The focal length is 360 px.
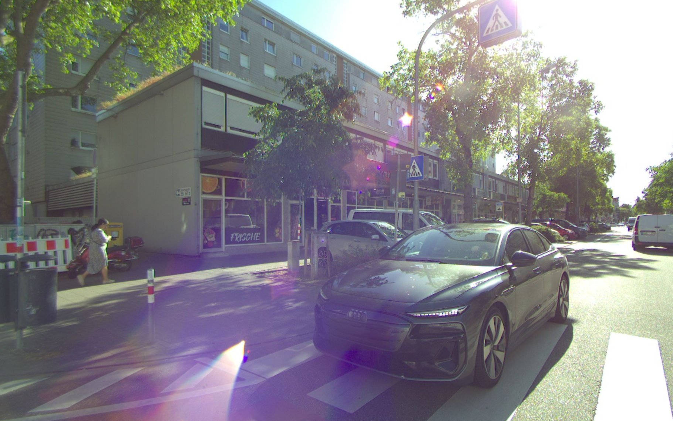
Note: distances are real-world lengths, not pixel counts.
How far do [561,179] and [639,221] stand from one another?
3326cm

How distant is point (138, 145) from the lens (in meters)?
16.9

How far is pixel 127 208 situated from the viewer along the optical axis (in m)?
17.5

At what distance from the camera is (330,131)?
30.4 feet

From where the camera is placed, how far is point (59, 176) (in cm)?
2707

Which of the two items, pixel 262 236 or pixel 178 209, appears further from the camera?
pixel 262 236

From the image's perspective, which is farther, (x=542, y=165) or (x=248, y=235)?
(x=542, y=165)

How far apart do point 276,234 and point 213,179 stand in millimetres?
3999

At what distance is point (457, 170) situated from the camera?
17.9 metres

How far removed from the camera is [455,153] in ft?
58.6

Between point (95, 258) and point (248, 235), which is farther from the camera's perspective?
point (248, 235)

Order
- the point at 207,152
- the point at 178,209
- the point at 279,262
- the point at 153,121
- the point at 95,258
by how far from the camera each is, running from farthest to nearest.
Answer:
the point at 153,121 → the point at 178,209 → the point at 207,152 → the point at 279,262 → the point at 95,258

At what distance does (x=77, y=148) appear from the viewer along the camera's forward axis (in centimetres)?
2802

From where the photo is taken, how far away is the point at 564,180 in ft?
157

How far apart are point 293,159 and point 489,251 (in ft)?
19.2

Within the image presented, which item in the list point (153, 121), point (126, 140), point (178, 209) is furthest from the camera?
point (126, 140)

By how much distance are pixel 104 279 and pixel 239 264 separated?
355 centimetres

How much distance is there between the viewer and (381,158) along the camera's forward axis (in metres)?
24.7

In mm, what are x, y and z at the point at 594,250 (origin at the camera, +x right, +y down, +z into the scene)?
(12390, 1836, 17359)

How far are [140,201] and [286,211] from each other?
6630 millimetres

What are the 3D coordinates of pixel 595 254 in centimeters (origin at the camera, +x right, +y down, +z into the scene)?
(1061, 175, 1480)

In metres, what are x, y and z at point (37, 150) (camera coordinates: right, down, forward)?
(-21.98, -4.25, 27.09)

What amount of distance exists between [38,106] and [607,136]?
68967 millimetres
